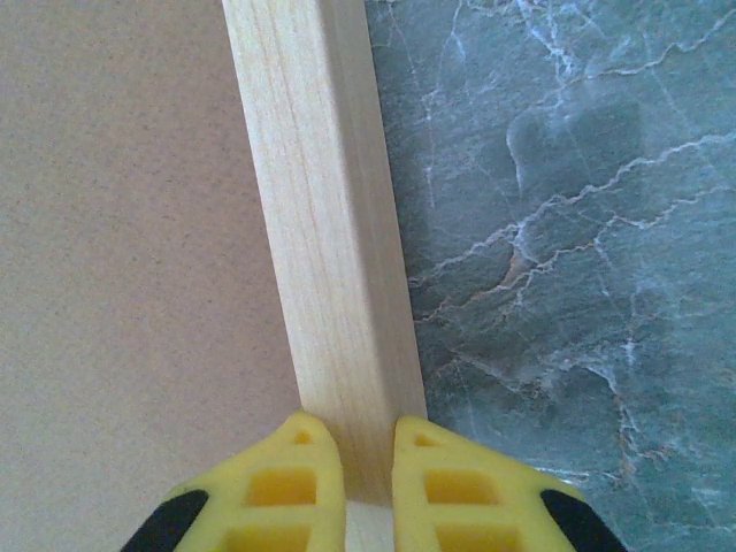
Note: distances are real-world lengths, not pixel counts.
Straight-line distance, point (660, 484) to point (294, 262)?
Close to 8.9 cm.
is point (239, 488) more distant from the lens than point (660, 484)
No
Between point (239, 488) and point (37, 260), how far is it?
Approximately 11.8 cm.
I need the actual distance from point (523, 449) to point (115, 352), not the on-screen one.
Around 11.9 cm, point to point.
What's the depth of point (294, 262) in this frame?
8.4 cm, roughly.
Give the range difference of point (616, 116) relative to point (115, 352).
Estimated -5.3 cm.
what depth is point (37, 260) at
Roughly 13.9 cm.
